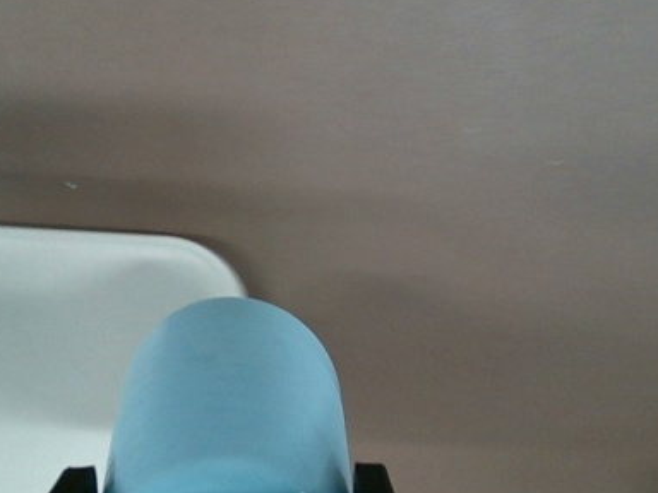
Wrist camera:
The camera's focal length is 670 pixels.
Would you say the spot at pixel x=271, y=397 is behind the spot at pixel x=367, y=214, depth-wise, from the camera's view? Answer in JSON. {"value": false}
Report the point-to-point distance between the spot at pixel x=456, y=108 and the spot at pixel x=271, y=397. Measure in centimeters. Answer in JSON. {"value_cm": 16.1}
Distance of the spot at pixel x=343, y=225 from the lens? Measure in centimeters. Answer in JSON. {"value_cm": 28.1}
What's the range from the camera to the spot at pixel x=458, y=225? Measure in centimeters. Answer in JSON. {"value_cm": 28.7}
What's the depth to the spot at pixel x=547, y=33? Measure in centimeters. Answer in JSON. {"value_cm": 27.1}
What's the range from the camera to the spot at pixel x=113, y=252? Measure in centimeters. Answer in JSON. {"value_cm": 26.9}
Looking at this photo, what's the depth of the spot at pixel x=456, y=108? Measure in centimeters. Answer in JSON. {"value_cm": 27.4}
